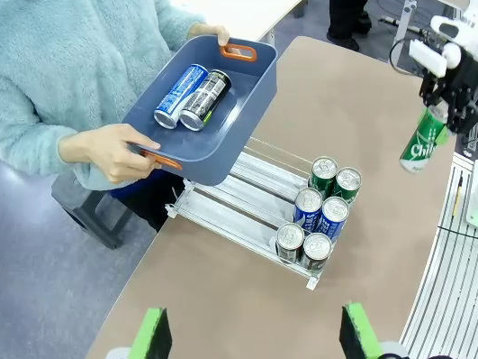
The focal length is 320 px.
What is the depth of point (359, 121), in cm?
83.4
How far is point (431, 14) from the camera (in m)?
2.47
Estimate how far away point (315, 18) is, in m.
2.41
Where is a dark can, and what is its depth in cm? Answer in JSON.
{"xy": [197, 111], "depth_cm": 54.2}
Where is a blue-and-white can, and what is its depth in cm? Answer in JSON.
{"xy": [336, 207], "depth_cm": 58.6}
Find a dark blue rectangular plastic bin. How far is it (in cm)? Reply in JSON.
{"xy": [207, 162], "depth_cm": 49.4}
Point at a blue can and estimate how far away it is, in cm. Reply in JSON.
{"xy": [167, 113], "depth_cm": 54.2}
